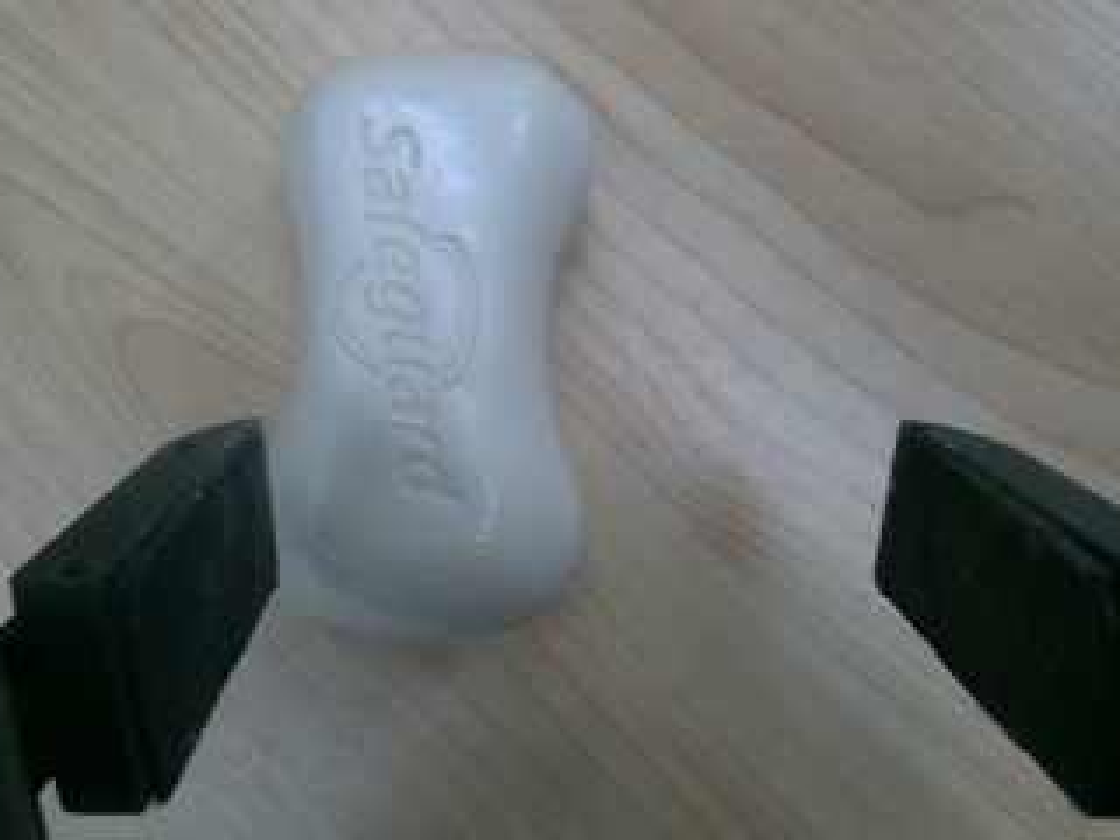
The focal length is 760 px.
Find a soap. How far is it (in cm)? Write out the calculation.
Pixel: (432, 330)
Opposite edges: (421, 635), (438, 50)
Span in pixels = √((438 - 421)² + (635 - 50)²) = 585 px
Actual span ≈ 9.0 cm
Depth = focal length · actual span / span in pixels = 760 · 9.0 / 585 = 11.7 cm
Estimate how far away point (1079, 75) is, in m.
0.139
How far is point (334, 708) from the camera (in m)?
0.134
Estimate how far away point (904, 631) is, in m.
0.131
